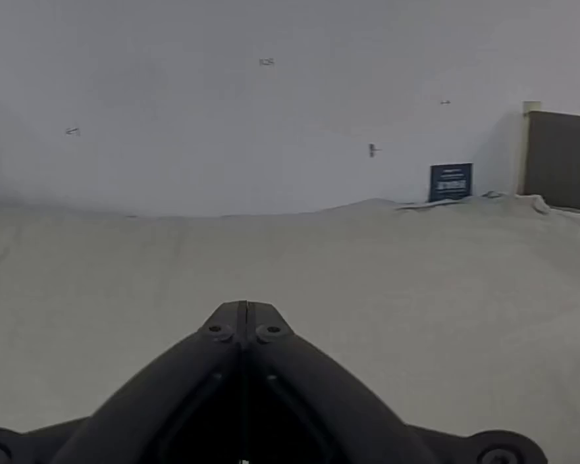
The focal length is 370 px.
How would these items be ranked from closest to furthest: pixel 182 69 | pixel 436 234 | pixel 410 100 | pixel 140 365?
1. pixel 140 365
2. pixel 436 234
3. pixel 182 69
4. pixel 410 100

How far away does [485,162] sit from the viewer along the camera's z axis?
1247mm

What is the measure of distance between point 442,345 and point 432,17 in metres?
1.031

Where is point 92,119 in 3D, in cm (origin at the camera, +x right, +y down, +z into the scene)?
(-62.6, -33.7, 102.9)

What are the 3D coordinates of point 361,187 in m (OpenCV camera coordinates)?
(0.235, -0.139, 1.214)

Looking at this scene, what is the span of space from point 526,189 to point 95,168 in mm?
1470

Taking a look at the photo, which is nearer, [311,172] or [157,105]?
[157,105]

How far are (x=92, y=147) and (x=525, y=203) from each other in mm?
1404

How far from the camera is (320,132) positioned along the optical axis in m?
1.134

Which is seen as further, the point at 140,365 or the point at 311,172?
the point at 311,172

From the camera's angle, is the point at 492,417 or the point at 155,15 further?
the point at 155,15

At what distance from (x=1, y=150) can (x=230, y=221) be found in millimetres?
864

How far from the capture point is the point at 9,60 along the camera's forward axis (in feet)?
3.002

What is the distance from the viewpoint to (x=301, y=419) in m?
0.074

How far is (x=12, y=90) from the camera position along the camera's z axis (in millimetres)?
954

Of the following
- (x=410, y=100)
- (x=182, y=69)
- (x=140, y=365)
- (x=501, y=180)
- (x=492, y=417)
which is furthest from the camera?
(x=501, y=180)

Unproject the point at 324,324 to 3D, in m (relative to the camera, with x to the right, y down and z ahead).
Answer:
(0.056, 0.150, 0.596)

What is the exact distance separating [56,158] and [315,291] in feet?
3.125

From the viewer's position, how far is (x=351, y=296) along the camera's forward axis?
676mm

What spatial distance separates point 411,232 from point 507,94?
2.330 ft

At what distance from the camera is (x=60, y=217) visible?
99.2 cm

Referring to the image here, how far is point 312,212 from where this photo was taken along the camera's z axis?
114.9 cm

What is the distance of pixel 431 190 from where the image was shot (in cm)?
125.4
